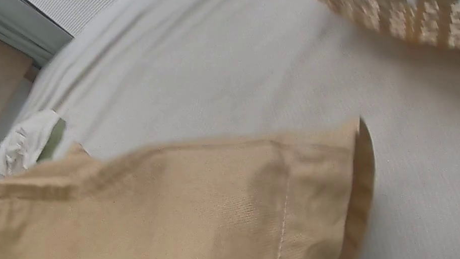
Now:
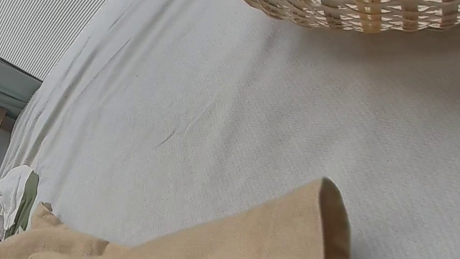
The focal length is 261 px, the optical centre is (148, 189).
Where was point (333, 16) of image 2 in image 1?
[384, 21]
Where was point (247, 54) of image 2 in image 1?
[301, 38]
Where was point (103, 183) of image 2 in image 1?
[144, 131]
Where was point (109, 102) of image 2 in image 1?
[155, 60]
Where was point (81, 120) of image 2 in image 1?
[122, 74]
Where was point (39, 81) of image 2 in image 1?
[71, 36]
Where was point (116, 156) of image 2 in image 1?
[161, 108]
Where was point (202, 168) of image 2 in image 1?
[250, 124]
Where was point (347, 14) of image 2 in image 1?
[396, 22]
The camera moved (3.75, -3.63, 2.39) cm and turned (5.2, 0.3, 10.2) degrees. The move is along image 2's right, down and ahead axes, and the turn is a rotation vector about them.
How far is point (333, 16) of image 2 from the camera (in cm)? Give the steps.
Match in image 1: (384, 21)
Lens distortion: too large to triangulate
Depth by eye ≈ 10.2 cm
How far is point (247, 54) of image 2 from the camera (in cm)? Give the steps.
Match in image 1: (301, 38)
Lens distortion: too large to triangulate
Depth by eye ≈ 20.3 cm
